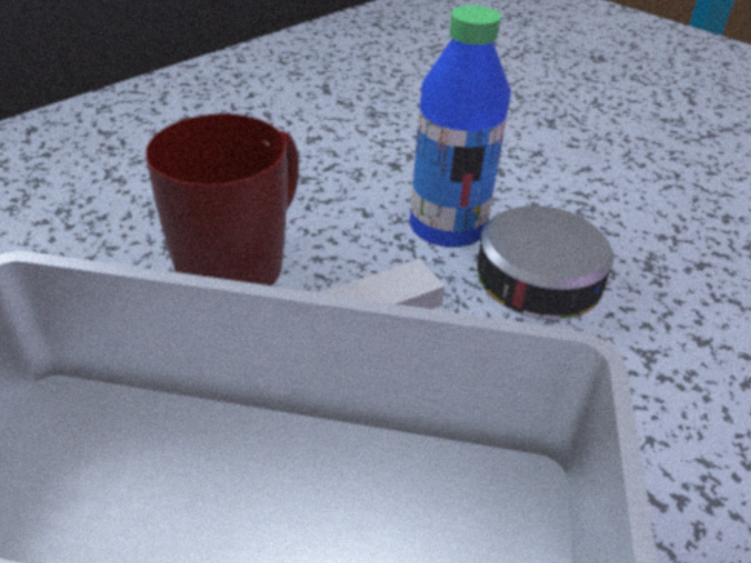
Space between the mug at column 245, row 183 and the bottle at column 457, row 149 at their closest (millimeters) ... 81
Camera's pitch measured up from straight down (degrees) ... 48
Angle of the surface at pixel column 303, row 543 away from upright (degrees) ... 90
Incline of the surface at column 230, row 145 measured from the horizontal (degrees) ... 89
